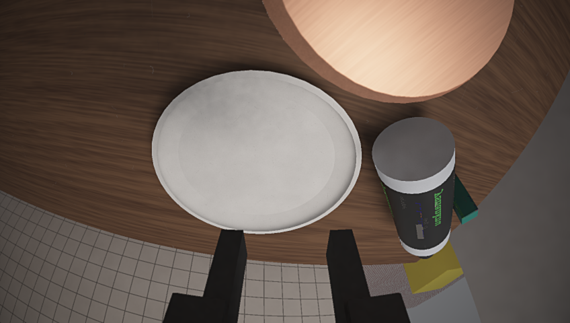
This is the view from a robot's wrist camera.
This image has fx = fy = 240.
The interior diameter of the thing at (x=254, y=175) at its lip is 0.173 m.
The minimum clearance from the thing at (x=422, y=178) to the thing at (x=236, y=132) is 0.009 m.
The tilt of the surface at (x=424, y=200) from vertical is 76 degrees.
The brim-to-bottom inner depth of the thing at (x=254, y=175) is 0.011 m.
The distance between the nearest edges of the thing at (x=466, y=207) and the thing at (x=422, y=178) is 0.005 m.
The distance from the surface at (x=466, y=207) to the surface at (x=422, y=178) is 0.126 m.
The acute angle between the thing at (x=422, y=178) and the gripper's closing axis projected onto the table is 61 degrees.
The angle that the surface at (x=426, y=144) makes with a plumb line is 0 degrees.
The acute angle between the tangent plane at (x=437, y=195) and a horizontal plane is 6 degrees.
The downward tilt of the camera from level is 49 degrees.
